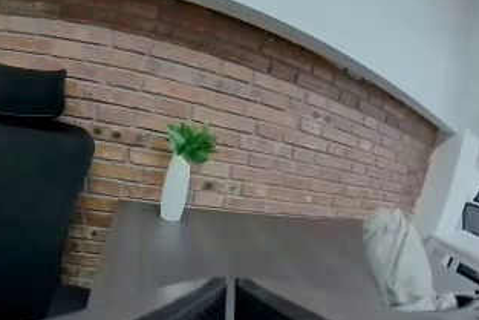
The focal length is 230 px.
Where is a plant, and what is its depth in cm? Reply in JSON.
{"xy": [192, 141], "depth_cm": 64.3}
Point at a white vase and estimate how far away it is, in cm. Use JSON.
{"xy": [178, 172], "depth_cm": 65.8}
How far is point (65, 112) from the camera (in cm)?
63.5
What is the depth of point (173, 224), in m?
0.666
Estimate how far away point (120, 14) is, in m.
0.619
